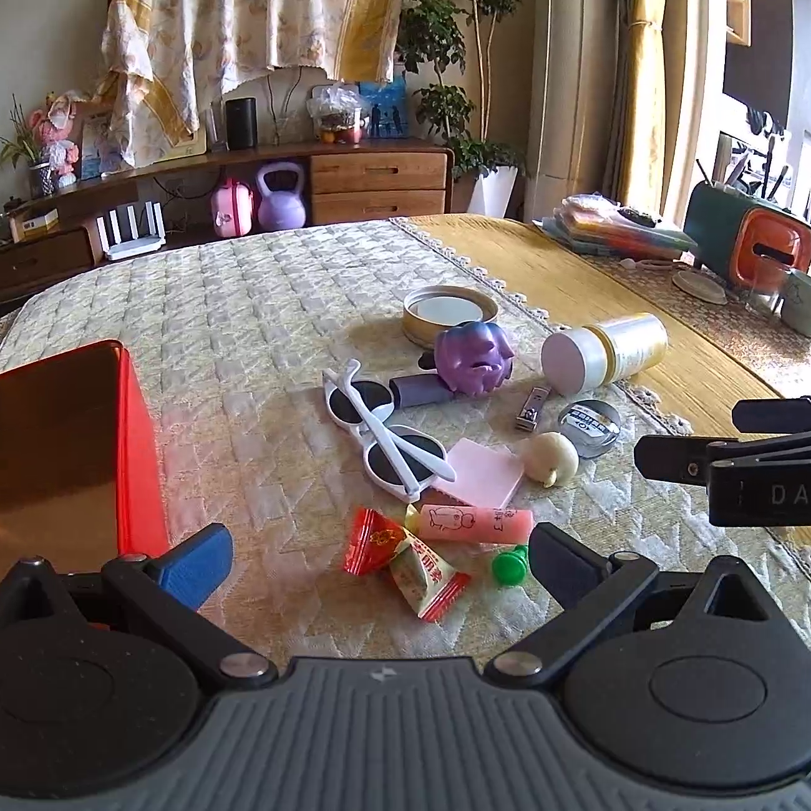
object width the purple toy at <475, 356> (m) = 0.049
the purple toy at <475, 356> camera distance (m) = 0.278
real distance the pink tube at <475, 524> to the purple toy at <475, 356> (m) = 0.114
